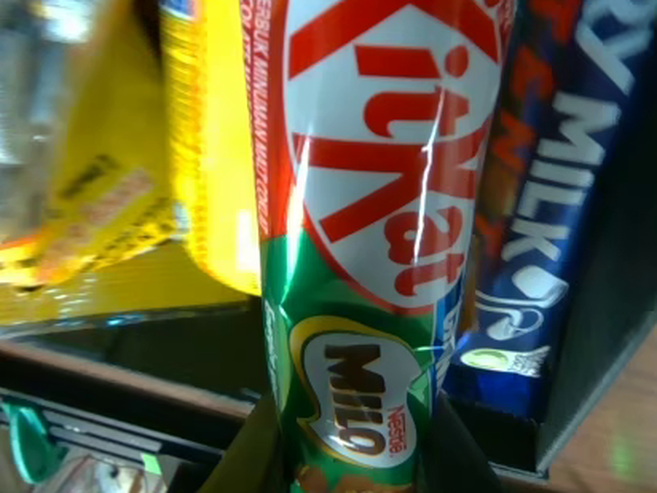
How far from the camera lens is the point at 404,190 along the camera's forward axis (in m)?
0.056

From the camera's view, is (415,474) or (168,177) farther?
(168,177)

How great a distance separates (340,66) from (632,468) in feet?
0.904

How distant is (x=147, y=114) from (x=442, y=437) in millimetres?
99

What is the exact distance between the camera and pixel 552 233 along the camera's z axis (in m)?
0.097

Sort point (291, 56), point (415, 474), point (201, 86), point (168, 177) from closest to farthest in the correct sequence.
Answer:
point (291, 56)
point (415, 474)
point (201, 86)
point (168, 177)

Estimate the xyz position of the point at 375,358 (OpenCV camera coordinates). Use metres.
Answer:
(0.006, 0.014, 0.064)

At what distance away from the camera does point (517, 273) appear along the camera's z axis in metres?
0.103

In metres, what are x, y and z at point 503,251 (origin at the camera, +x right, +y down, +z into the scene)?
(0.034, 0.001, 0.101)

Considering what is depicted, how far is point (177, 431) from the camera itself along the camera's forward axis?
12.04 inches

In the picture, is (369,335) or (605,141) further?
(605,141)

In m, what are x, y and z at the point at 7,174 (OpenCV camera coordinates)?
(-0.068, -0.015, 0.110)

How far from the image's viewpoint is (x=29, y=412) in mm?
321

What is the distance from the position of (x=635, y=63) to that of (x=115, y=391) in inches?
12.74

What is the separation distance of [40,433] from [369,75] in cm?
36.4

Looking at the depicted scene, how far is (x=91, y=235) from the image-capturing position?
12.7 centimetres

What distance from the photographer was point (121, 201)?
12.8 centimetres

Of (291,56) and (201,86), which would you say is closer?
(291,56)

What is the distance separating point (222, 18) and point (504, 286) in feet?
0.242

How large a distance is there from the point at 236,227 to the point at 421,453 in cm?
5.9

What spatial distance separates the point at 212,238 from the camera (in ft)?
0.375

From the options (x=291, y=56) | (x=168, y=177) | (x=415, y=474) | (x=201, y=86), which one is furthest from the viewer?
(x=168, y=177)

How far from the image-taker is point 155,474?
1.078 ft
